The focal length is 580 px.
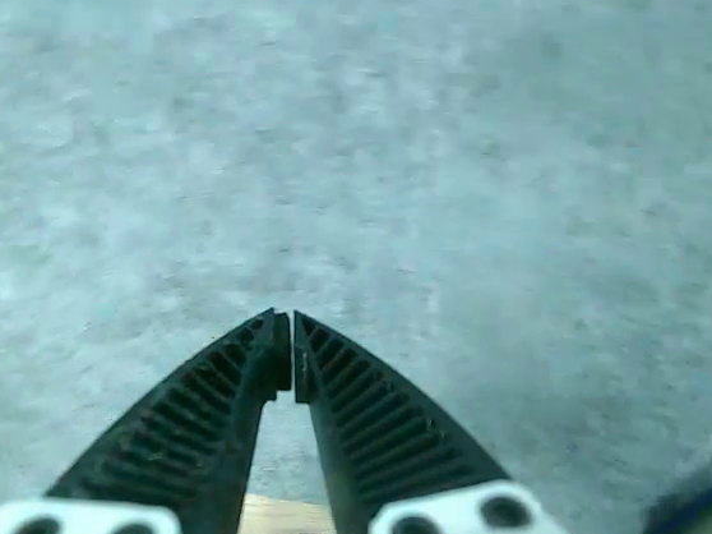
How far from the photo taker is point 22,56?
0.727 ft

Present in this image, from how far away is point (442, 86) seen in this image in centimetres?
22.3

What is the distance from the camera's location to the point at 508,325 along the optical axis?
0.830ft

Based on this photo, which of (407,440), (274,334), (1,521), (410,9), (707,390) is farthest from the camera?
(707,390)

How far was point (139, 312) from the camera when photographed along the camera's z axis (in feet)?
0.835

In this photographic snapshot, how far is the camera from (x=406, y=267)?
246 millimetres

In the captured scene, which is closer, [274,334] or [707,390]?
[274,334]

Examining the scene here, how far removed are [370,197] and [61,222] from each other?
0.132 meters

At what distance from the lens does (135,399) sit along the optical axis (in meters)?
0.268

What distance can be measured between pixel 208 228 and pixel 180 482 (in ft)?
0.553

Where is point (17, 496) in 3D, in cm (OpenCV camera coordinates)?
(-16.9, 11.4, 28.6)

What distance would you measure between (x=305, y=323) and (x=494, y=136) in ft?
0.441

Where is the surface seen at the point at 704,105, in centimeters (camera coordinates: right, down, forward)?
(13.1, -6.1, 22.4)

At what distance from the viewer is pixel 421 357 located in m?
0.259

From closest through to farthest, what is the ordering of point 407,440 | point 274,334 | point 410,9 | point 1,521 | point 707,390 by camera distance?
point 1,521 < point 407,440 < point 274,334 < point 410,9 < point 707,390

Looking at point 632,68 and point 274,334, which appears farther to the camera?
point 632,68

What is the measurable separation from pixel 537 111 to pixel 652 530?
205 mm

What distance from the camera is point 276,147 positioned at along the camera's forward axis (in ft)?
0.758

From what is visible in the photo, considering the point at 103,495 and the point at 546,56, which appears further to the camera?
the point at 546,56

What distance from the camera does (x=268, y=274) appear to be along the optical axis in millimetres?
248

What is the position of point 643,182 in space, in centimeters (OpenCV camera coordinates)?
(11.3, -3.3, 23.3)

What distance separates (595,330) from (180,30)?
0.209 m

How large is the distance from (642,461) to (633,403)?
31 millimetres
